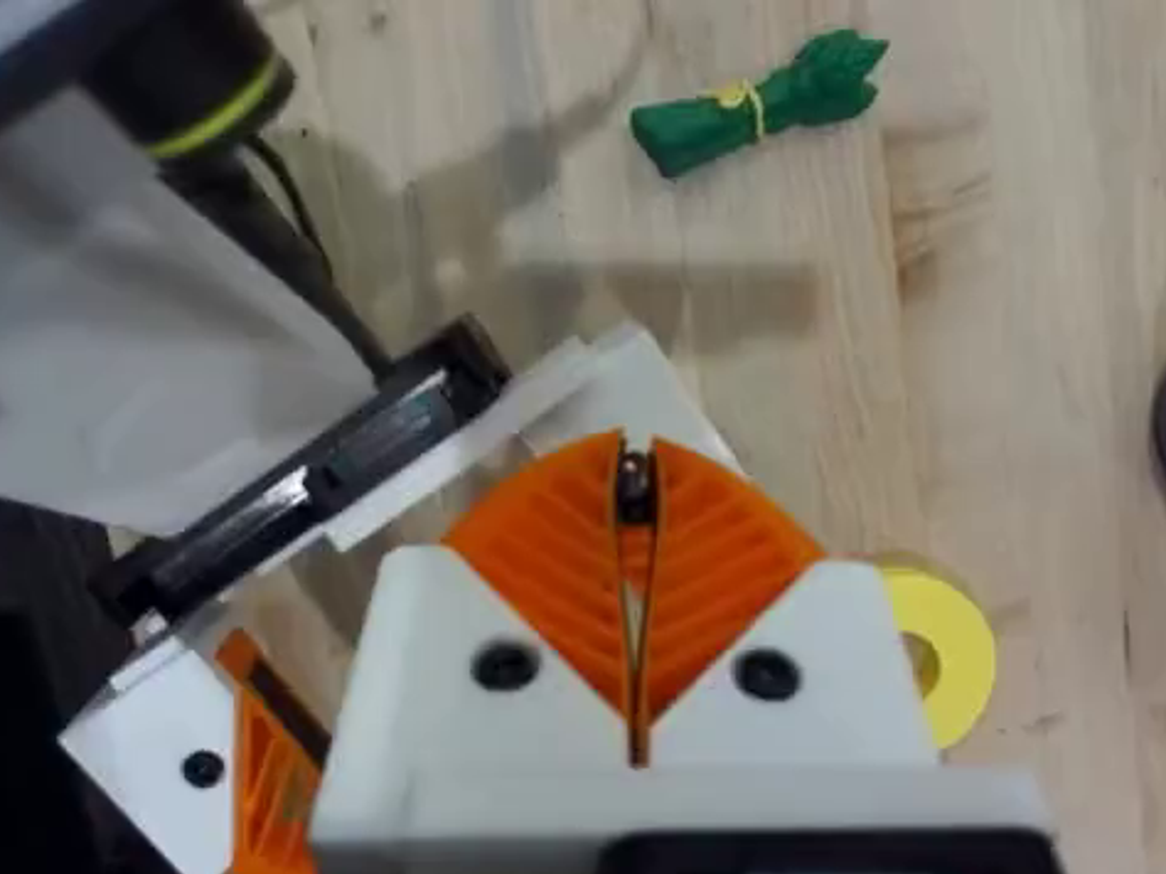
For the yellow disc located at (938,616), the width is 3 cm.
Between the small dark screw located at (763,668) and the yellow disc located at (938,616), the more distant from the lens is the yellow disc.
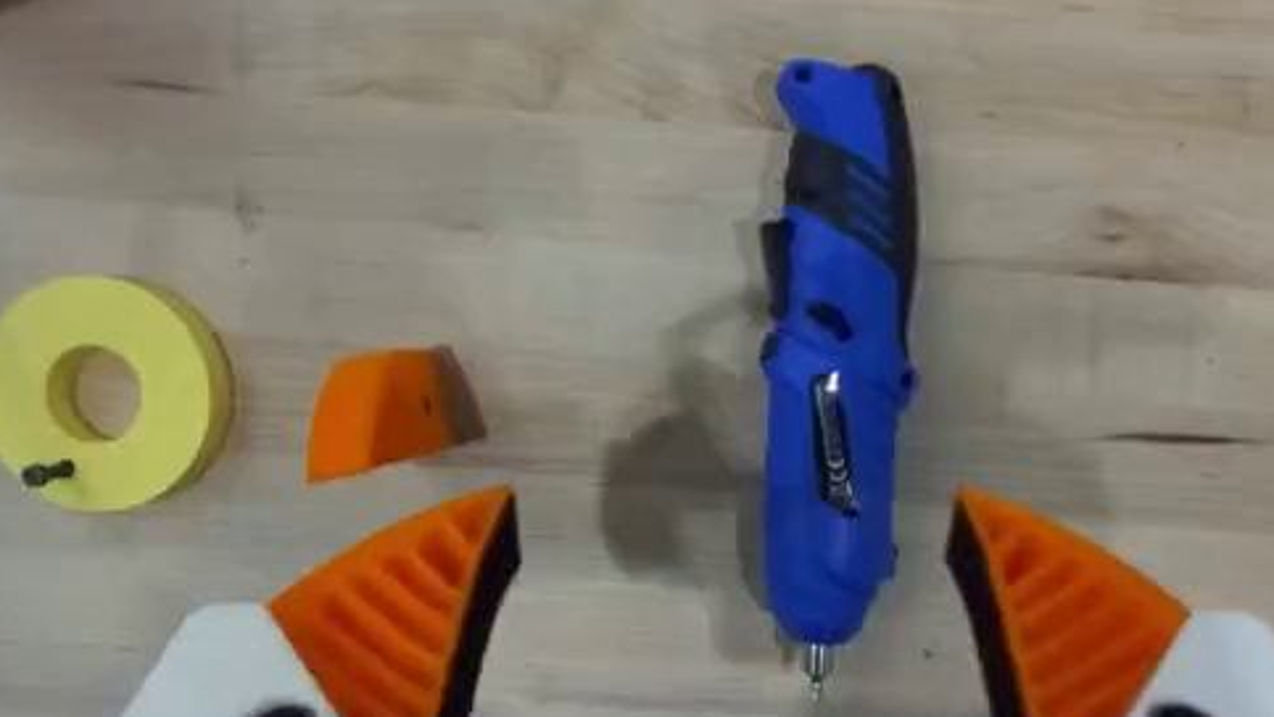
For the blue pen-shaped electric screwdriver located at (842,233), the width is 5 cm.
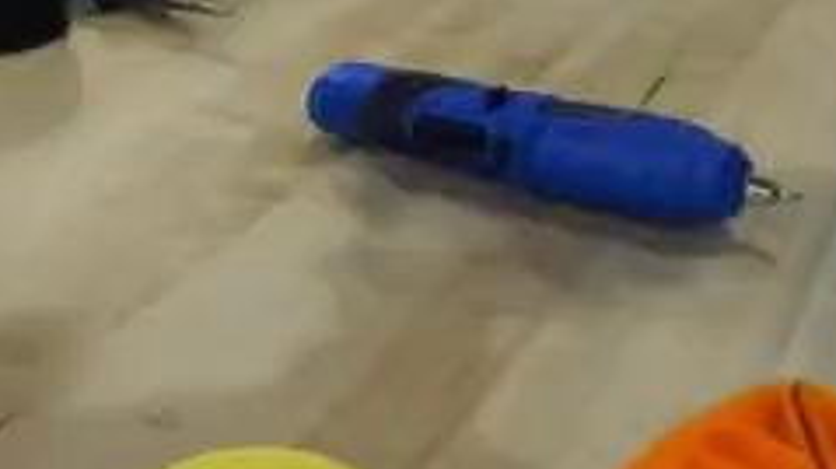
For the blue screwdriver located at (641,166), the width is 4 cm.
